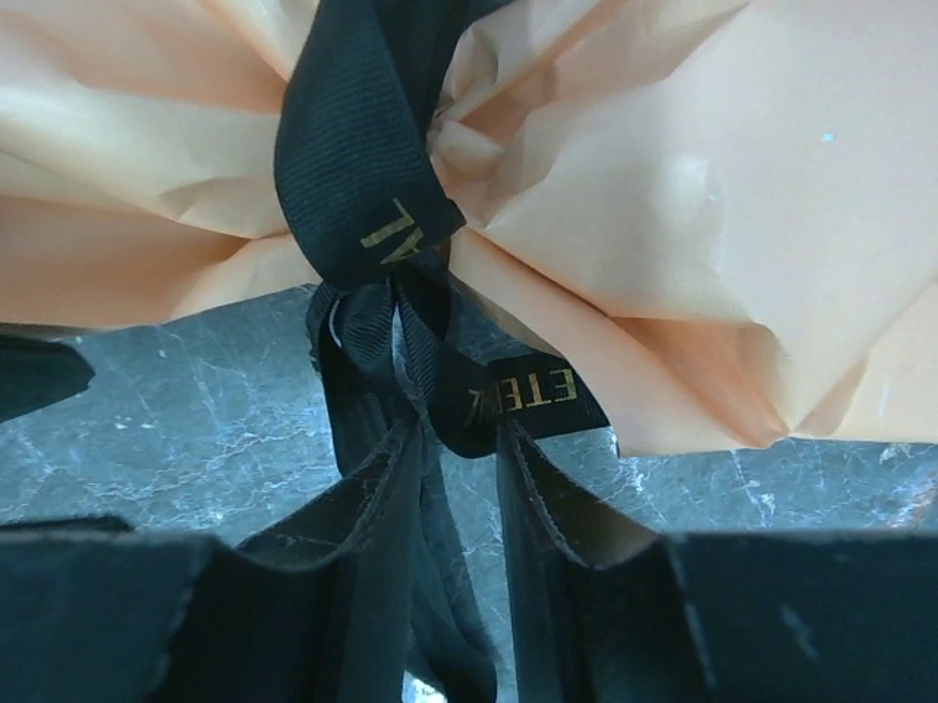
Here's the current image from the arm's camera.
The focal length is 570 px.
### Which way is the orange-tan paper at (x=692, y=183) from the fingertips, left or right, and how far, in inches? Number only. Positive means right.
+1.6

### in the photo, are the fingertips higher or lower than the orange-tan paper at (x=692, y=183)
lower

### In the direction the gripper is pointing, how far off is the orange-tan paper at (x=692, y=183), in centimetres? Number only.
0.7

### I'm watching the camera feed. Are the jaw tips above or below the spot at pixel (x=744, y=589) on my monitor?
above

